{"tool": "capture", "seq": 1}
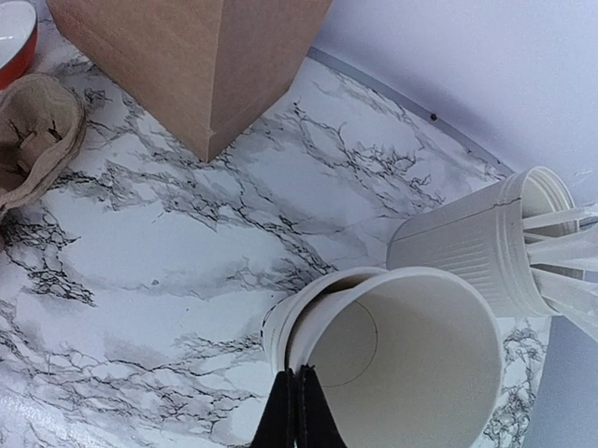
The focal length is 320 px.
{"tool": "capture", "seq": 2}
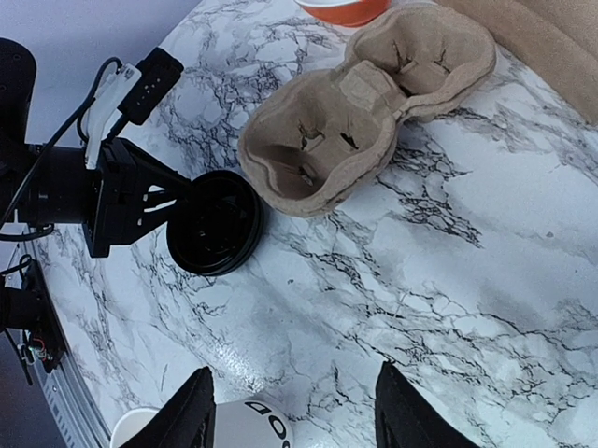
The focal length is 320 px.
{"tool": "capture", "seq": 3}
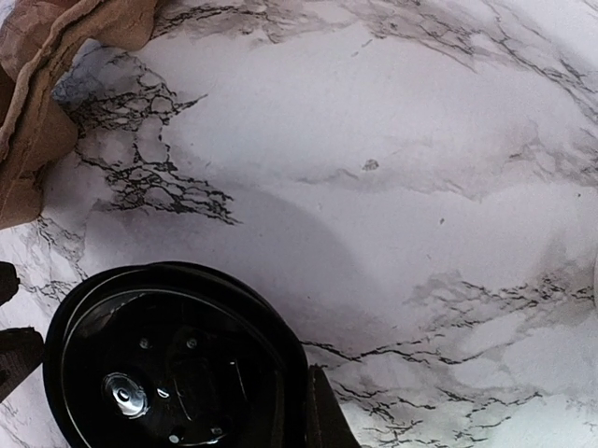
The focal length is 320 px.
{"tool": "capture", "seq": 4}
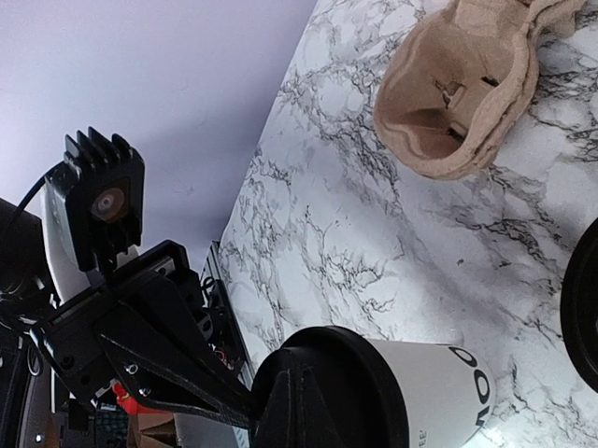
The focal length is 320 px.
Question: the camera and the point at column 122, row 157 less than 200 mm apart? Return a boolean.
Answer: true

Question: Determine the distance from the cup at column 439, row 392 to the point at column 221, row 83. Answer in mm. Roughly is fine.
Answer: Roughly 572 mm.

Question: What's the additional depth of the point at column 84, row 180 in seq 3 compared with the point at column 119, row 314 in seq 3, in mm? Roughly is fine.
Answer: My estimate is 45 mm.

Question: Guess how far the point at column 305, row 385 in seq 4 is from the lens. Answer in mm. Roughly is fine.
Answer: 81 mm or so.

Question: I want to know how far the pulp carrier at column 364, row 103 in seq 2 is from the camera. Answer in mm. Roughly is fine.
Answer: Its depth is about 207 mm.

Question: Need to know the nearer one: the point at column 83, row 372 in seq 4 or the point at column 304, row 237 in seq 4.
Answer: The point at column 83, row 372 in seq 4, I think.

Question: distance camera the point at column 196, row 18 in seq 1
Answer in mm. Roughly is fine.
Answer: The depth is 123 mm.

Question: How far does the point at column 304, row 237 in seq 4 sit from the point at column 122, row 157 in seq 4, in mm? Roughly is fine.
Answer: Just about 273 mm.

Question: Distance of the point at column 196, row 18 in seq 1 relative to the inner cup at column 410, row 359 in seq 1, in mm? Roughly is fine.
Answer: Straight line: 193 mm.

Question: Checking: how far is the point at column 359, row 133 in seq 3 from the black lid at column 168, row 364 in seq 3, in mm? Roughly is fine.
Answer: Best guess: 107 mm.

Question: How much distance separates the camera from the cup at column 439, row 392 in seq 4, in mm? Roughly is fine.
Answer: Roughly 108 mm.

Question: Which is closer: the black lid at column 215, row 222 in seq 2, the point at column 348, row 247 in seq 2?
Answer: The point at column 348, row 247 in seq 2 is nearer the lens.

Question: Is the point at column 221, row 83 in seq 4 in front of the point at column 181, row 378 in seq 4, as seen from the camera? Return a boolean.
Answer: false

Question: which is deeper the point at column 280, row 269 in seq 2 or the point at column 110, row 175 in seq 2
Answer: the point at column 280, row 269 in seq 2

